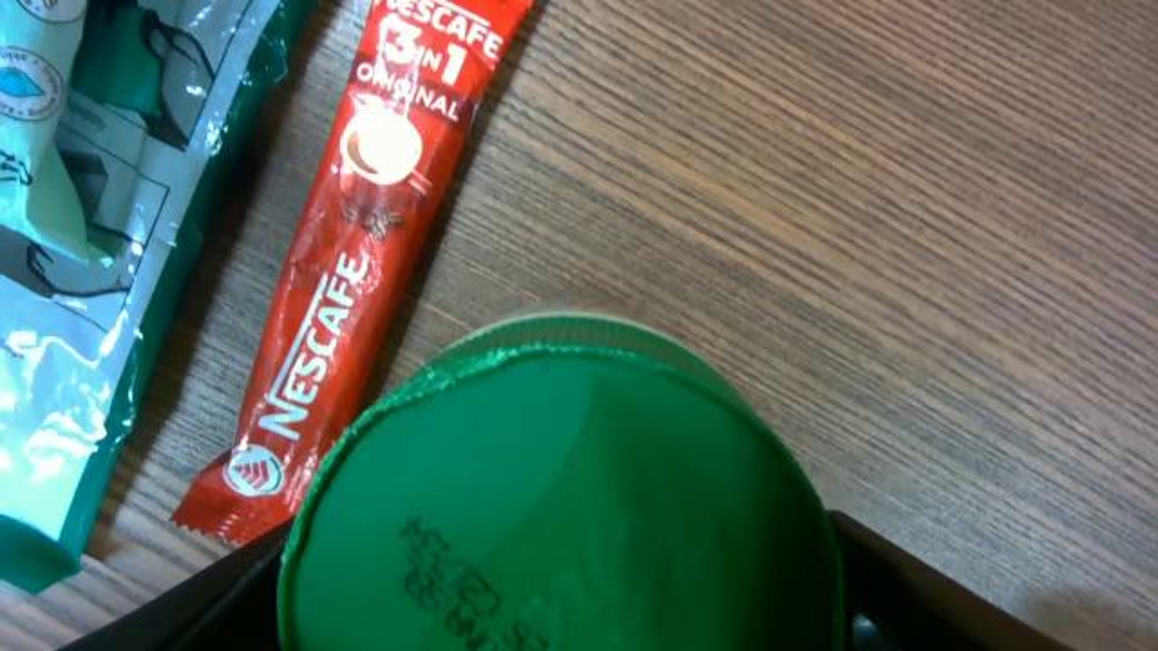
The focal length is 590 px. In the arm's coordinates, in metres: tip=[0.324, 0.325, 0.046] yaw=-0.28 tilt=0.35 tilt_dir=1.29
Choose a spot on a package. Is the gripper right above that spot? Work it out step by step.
Package: pixel (178, 69)
Spot straight below the gripper: (572, 539)
Gap right in the image ≈ -0.089 m
Gap up in the image ≈ 0.089 m
Image right, in the arm's axes = (cos(yaw), sin(yaw)) = (cos(-0.28), sin(-0.28)) = (0.961, -0.276)
Image up, in the arm's axes = (-sin(yaw), cos(yaw)) = (0.276, 0.961)
Move = gap right × image right + gap up × image up = -0.089 × (0.961, -0.276) + 0.089 × (0.276, 0.961) = (-0.061, 0.110) m
New position = tip + move = (0.324, 0.325) + (-0.061, 0.110) = (0.263, 0.435) m
Length of the move = √((-0.061)² + 0.110²) = 0.126 m
Lined up (within 0.02 m)? 0.126 ≥ 0.02, so no
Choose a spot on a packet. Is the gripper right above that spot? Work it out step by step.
Packet: pixel (431, 47)
Spot straight below the gripper: (572, 539)
Gap right in the image ≈ -0.032 m
Gap up in the image ≈ 0.094 m
Image right, in the arm's axes = (cos(yaw), sin(yaw)) = (cos(-0.28), sin(-0.28)) = (0.961, -0.276)
Image up, in the arm's axes = (-sin(yaw), cos(yaw)) = (0.276, 0.961)
Move = gap right × image right + gap up × image up = -0.032 × (0.961, -0.276) + 0.094 × (0.276, 0.961) = (-0.005, 0.099) m
New position = tip + move = (0.324, 0.325) + (-0.005, 0.099) = (0.319, 0.424) m
Length of the move = √((-0.005)² + 0.099²) = 0.099 m
Lined up (within 0.02 m)? 0.099 ≥ 0.02, so no
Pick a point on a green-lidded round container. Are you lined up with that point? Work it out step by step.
Green-lidded round container: pixel (565, 505)
Spot straight below the gripper: (572, 539)
Gap right in the image ≈ -0.001 m
Gap up in the image ≈ 0.016 m
Image right, in the arm's axes = (cos(yaw), sin(yaw)) = (cos(-0.28), sin(-0.28)) = (0.961, -0.276)
Image up, in the arm's axes = (-sin(yaw), cos(yaw)) = (0.276, 0.961)
Move = gap right × image right + gap up × image up = -0.001 × (0.961, -0.276) + 0.016 × (0.276, 0.961) = (0.003, 0.016) m
New position = tip + move = (0.324, 0.325) + (0.003, 0.016) = (0.327, 0.341) m
Length of the move = √(0.003² + 0.016²) = 0.016 m
Lined up (within 0.02 m)? 0.016 < 0.02, so yes
